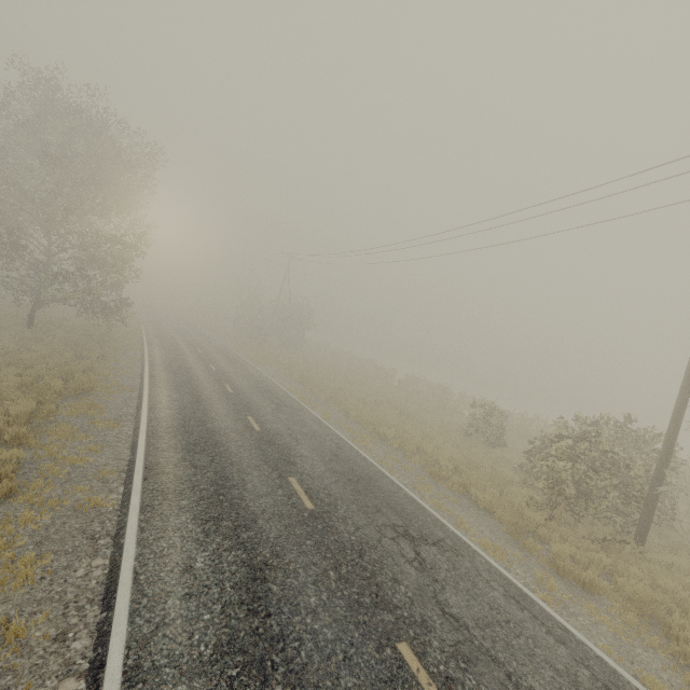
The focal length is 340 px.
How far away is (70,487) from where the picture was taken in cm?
736

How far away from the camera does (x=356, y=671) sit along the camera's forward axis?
453 centimetres

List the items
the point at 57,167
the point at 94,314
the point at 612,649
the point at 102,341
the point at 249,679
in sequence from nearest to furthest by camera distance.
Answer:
the point at 249,679 < the point at 612,649 < the point at 57,167 < the point at 102,341 < the point at 94,314

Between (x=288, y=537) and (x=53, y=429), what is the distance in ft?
25.4

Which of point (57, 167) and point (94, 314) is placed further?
point (94, 314)

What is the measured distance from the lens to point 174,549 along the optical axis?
6020 mm

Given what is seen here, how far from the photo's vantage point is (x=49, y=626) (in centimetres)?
448

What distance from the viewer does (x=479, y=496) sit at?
10984 mm

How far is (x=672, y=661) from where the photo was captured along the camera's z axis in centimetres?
633

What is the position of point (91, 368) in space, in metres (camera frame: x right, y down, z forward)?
(-11.50, 1.05, 15.62)

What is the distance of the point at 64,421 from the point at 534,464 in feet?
54.6

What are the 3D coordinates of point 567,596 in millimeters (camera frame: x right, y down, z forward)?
(4769, 5393, 7391)

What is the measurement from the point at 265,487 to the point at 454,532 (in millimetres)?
4918

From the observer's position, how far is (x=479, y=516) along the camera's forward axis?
1030 cm

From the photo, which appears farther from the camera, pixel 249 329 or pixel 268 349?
pixel 249 329

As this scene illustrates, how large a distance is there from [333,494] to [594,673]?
18.7 feet

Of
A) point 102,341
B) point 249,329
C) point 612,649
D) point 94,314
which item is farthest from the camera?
point 249,329

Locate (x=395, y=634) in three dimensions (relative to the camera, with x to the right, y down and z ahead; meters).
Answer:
(0.76, 4.37, 5.20)

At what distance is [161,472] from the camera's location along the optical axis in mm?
8391

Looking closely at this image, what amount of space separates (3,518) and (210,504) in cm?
345

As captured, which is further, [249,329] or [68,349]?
[249,329]

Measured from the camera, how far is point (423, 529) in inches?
332
